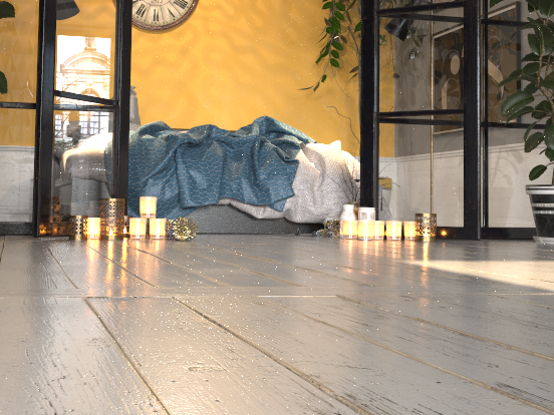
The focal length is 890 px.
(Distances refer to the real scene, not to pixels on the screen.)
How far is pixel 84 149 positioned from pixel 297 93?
11.7ft

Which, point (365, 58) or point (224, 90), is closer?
point (365, 58)

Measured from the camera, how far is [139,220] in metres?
4.05

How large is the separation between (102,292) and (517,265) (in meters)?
1.50

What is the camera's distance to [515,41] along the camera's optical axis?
504 centimetres

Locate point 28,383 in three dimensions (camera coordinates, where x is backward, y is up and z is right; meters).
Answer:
(-0.82, -0.16, -0.23)

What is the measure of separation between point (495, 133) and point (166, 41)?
10.3 ft

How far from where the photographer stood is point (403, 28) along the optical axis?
4.68m

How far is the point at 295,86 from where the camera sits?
746 centimetres

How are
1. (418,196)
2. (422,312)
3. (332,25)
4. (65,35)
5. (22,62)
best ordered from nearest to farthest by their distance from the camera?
(422,312)
(65,35)
(22,62)
(418,196)
(332,25)

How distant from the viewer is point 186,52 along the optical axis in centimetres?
719

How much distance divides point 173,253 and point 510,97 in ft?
7.41

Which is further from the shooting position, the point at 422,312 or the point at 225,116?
the point at 225,116

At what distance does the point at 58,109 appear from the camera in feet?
13.0

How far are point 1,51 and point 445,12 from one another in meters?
2.25

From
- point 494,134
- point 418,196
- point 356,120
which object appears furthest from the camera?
point 356,120

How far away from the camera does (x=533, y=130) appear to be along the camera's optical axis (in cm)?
508

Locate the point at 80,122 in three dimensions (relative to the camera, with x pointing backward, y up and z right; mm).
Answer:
(-4095, 396, -917)

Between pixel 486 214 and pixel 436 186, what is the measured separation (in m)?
0.53

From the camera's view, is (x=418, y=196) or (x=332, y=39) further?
(x=332, y=39)

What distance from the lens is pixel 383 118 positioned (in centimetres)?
474

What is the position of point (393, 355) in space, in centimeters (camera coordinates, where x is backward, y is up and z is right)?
(-104, -17, 13)

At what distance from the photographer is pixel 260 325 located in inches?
49.5
